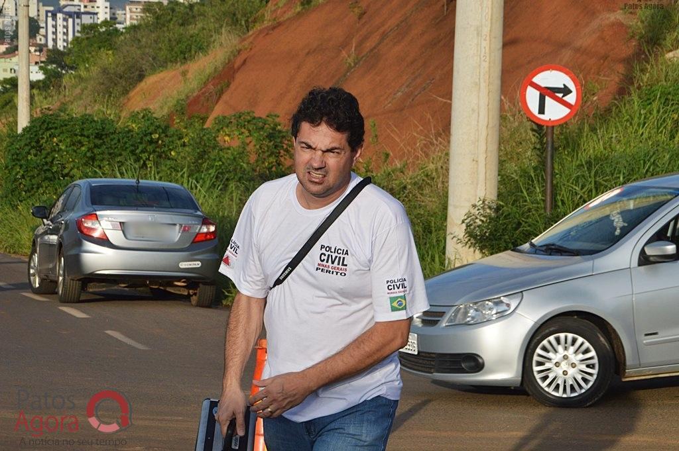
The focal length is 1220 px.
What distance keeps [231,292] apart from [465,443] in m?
8.68

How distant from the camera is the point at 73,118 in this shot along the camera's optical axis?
27.2 meters

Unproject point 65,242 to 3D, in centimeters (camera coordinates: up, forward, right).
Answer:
(-20, 1473, -331)

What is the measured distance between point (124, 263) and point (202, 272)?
94 centimetres

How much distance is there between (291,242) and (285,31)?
34375 mm

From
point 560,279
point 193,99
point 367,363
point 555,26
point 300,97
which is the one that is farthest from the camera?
point 193,99

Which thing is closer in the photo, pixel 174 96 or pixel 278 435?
pixel 278 435

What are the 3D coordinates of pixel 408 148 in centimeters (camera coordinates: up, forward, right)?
(144, 2278, 130)

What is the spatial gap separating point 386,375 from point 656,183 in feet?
21.1

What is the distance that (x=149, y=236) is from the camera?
14523 millimetres

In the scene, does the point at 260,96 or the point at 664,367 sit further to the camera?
the point at 260,96

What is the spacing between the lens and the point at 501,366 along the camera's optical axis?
8.65m

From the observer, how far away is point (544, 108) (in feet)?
43.7

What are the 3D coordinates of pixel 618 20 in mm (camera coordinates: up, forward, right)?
(3830, 22750, 5225)

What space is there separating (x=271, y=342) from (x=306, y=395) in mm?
305

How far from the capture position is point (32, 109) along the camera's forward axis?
4822 cm

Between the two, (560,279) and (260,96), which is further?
(260,96)

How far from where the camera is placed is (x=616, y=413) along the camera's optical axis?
860cm

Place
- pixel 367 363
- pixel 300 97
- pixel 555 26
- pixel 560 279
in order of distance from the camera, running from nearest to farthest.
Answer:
pixel 367 363 < pixel 560 279 < pixel 555 26 < pixel 300 97

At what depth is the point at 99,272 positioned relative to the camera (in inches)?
562

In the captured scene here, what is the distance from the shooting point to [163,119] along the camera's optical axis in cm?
3172

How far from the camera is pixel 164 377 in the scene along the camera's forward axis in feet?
31.5

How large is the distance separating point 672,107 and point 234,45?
82.9 feet
